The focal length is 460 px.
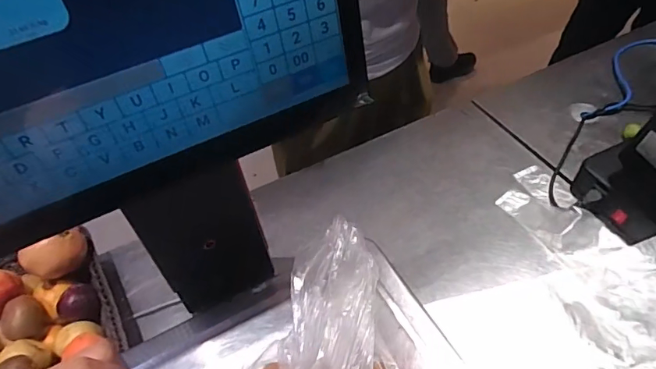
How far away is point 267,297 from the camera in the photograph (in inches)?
22.40

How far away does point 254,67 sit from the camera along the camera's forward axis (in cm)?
37.6

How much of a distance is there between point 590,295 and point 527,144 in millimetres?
321

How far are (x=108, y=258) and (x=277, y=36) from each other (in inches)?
22.75

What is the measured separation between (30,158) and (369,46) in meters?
0.60

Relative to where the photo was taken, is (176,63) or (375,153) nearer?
(176,63)

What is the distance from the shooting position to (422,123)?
93.6 centimetres

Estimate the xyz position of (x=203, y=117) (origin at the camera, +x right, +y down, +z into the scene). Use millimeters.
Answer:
(-102, -55, 380)

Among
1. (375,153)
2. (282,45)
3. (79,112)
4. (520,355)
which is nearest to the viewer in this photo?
(79,112)

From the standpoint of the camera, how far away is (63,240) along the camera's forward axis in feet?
2.17

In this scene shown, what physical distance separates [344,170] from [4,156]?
1.922 ft

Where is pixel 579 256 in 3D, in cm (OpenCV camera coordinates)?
(37.5, 10.7, 69.6)

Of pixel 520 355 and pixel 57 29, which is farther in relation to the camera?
pixel 520 355

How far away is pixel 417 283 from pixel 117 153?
481 mm

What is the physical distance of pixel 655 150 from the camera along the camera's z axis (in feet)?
2.25

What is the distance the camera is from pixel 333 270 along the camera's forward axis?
465 millimetres

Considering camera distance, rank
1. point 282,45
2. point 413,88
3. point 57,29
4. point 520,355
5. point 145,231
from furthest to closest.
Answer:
point 413,88 → point 520,355 → point 145,231 → point 282,45 → point 57,29

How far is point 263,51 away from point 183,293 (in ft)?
1.23

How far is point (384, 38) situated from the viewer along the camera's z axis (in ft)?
2.77

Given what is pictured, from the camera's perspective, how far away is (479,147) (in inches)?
34.67

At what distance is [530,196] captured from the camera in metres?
0.79

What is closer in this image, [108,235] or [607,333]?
[607,333]

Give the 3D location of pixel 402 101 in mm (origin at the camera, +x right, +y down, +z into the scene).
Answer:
(161, -181, 1004)
